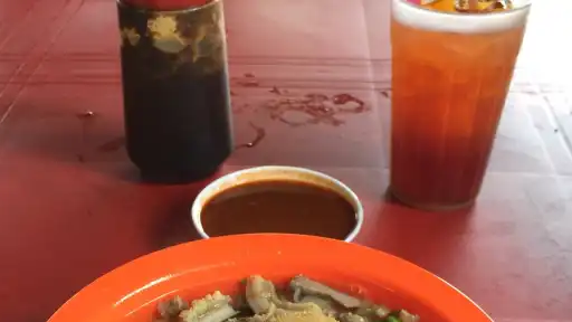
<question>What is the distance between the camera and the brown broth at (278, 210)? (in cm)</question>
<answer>~55.3 centimeters</answer>
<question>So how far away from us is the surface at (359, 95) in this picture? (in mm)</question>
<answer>~712 millimeters</answer>
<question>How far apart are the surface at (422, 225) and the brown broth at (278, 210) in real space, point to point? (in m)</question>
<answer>~0.077 meters</answer>
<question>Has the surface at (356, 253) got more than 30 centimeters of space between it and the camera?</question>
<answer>yes</answer>
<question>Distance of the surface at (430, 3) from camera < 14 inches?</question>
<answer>no</answer>
